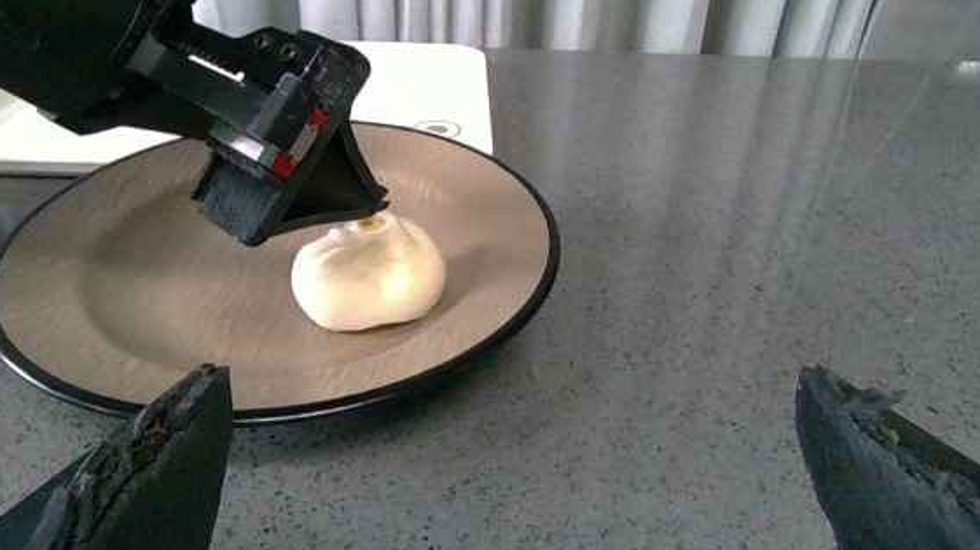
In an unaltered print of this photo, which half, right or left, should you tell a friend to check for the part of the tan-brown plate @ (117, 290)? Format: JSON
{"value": "left"}
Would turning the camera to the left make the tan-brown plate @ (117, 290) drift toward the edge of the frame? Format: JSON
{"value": "no"}
